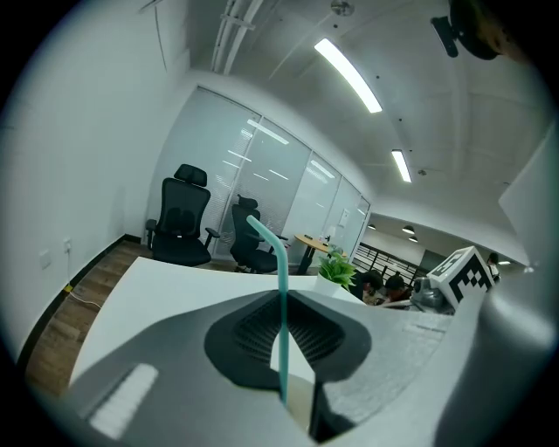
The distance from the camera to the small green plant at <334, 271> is 0.47 m.
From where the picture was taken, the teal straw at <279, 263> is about 0.11 m away.
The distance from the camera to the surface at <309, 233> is 2.75 m.
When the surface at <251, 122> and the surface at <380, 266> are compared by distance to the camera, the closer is the surface at <251, 122>.
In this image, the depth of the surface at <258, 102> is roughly 1.59 m.
